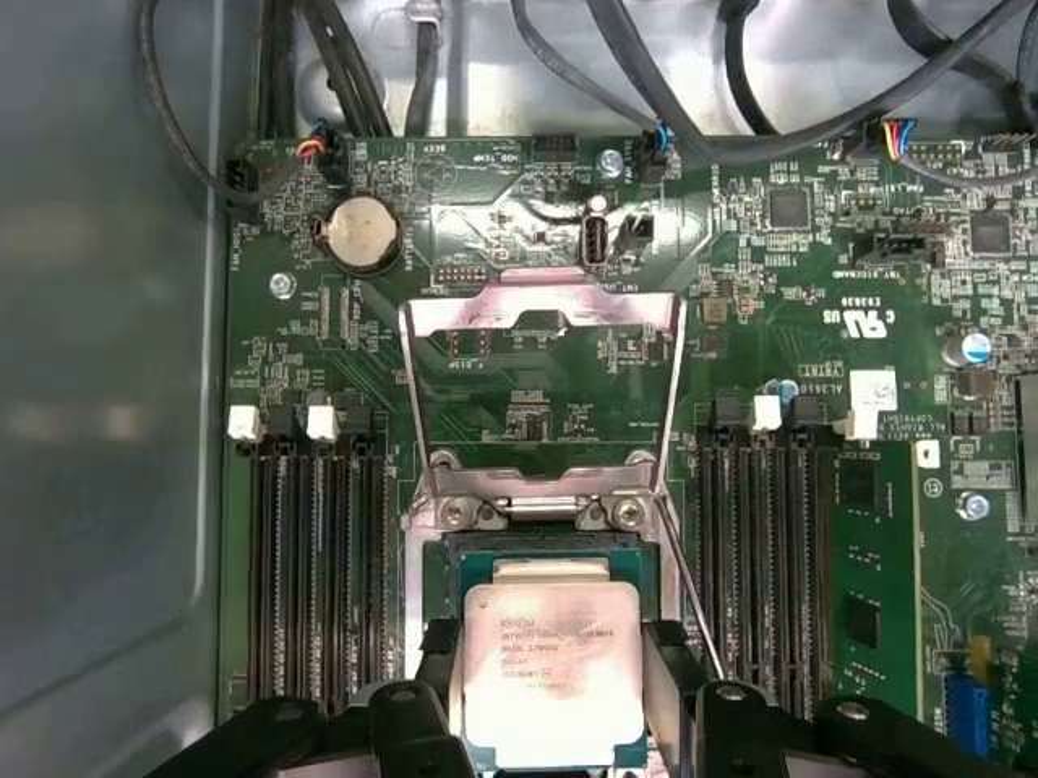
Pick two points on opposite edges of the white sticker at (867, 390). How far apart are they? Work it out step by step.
Real size ≈ 1.3 cm
Edges: (850, 390), (896, 390)
Apparent size = 896 - 850 = 46 px
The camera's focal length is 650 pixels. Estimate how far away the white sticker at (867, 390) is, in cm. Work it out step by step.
Depth = focal length * real size / apparent size = 650 * 1.3 / 46 = 18.4 cm
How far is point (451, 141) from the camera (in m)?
0.188
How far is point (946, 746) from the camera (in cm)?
9.4
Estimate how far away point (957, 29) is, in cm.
20.2
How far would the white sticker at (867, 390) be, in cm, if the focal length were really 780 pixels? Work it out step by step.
Depth = focal length * real size / apparent size = 780 * 1.3 / 46 = 22.0 cm
